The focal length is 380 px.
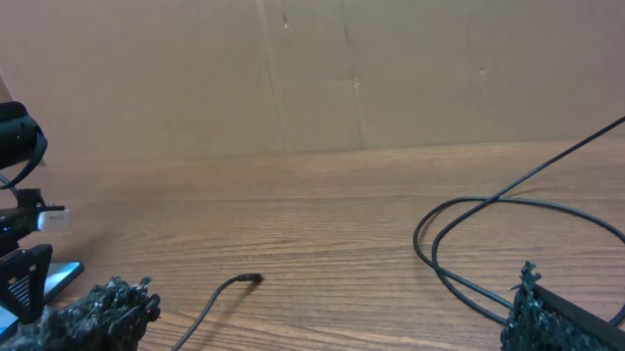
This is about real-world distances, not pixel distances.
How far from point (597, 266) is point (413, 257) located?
0.159 meters

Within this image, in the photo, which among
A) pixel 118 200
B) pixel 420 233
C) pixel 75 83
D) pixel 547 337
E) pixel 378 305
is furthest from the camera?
pixel 75 83

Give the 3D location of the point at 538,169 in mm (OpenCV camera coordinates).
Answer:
(288, -8, 467)

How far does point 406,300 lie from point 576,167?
11.88 inches

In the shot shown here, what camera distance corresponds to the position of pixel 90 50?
0.762 m

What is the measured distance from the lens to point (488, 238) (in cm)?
38.2

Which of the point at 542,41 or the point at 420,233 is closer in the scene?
the point at 420,233

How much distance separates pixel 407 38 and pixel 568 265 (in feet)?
1.215

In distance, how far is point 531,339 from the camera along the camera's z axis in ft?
0.278

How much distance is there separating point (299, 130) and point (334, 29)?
0.609ft

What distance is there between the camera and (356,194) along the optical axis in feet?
1.711

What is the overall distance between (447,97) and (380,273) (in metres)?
0.320

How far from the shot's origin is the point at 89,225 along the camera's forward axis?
0.614 metres

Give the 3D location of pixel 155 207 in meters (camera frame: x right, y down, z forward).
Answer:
(-0.250, 0.051, 0.620)

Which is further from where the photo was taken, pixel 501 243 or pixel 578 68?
pixel 578 68

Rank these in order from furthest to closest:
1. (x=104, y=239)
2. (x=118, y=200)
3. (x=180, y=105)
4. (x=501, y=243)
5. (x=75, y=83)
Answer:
(x=75, y=83) > (x=180, y=105) > (x=118, y=200) > (x=104, y=239) > (x=501, y=243)

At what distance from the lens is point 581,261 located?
1.078 ft

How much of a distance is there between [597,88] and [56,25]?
954 mm

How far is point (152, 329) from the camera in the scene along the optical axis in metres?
0.376

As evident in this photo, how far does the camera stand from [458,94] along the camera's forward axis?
0.559 m

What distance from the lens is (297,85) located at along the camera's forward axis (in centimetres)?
64.3

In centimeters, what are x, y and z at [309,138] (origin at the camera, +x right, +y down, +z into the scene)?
(-0.4, -6.7, 68.1)

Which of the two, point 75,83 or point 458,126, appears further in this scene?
point 75,83
